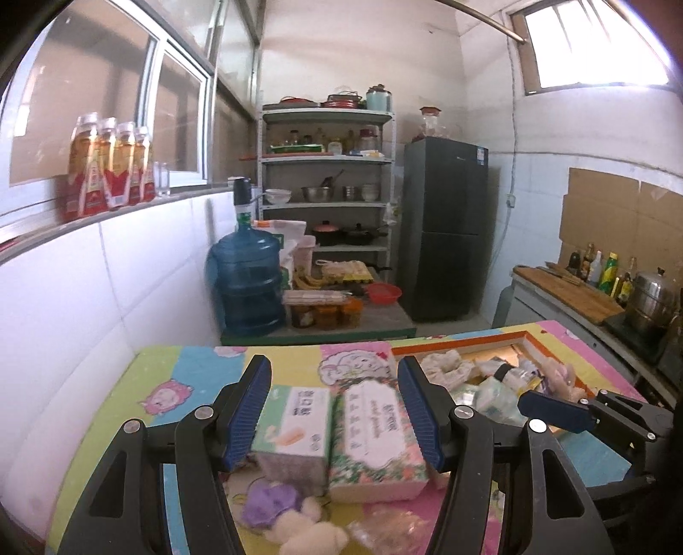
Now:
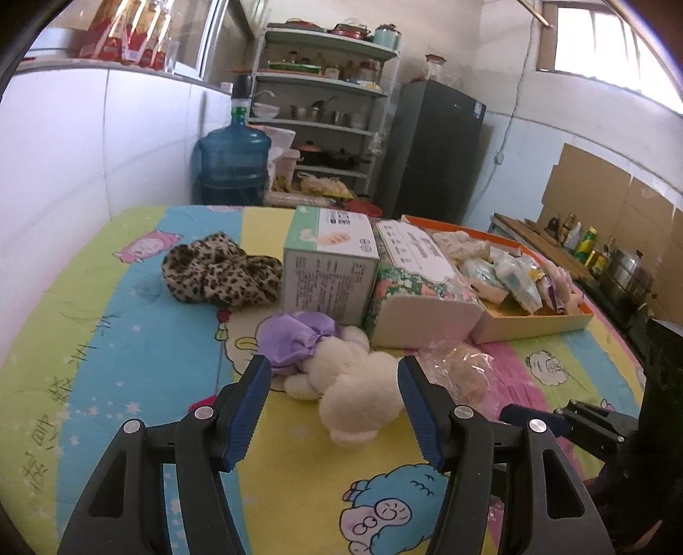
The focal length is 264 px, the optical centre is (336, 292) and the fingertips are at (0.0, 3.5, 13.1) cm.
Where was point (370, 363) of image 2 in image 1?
[312, 531]
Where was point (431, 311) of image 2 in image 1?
[371, 490]
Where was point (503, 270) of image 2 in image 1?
[483, 404]
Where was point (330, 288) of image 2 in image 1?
[294, 470]
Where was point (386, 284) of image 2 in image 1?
[333, 472]
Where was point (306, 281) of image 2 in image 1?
[275, 466]
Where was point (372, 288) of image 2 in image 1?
[326, 470]
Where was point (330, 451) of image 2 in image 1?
out of view
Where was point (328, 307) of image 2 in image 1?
[297, 477]
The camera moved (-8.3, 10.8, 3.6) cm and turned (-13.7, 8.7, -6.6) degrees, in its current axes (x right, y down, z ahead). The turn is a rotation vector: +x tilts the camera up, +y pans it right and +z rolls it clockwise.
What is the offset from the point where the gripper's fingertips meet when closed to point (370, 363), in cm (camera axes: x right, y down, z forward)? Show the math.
In image 1: (312, 531)
Lens distortion: too large to triangulate
Depth ≈ 14.4 cm
Right of the camera = (x - centre x) * depth / focal length = (370 - 336) * 14.4 / 264 = 1.9 cm
Down from the camera = (y - centre y) * depth / focal length = (363 - 292) * 14.4 / 264 = 3.9 cm
From the fingertips = (right, down, depth) - fingertips = (1.9, 3.9, 14.4) - (0.0, 3.5, 13.1) = (1.9, 0.4, 1.3) cm
Between the fingers? maybe
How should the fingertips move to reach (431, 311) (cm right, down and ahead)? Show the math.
In image 1: (371, 490)
Lens distortion: significant, but it mostly cancels in the depth
Without the rotation = (371, 490) rotated by (13.7, -8.7, 6.6) degrees = (312, 405)
Parallax in x = 312 - 431 = -119 px
Pixels from centre = 312 - 336 = -24 px
Depth = (focal length * move right - pixels from centre * move ahead) / parallax = (264 * (-8.3) - (-24) * 3.6) / (-119) = (-2191.2 - (-86.4)) / (-119) = -2104.8 / (-119) = 17.7 cm
Right of the camera ≈ 6.6 cm
Down from the camera ≈ 1.4 cm
From the fingertips = (right, down, depth) - fingertips = (6.6, 1.4, 17.7) - (0.0, 3.5, 13.1) = (6.6, -2.1, 4.6) cm
Between the fingers? no
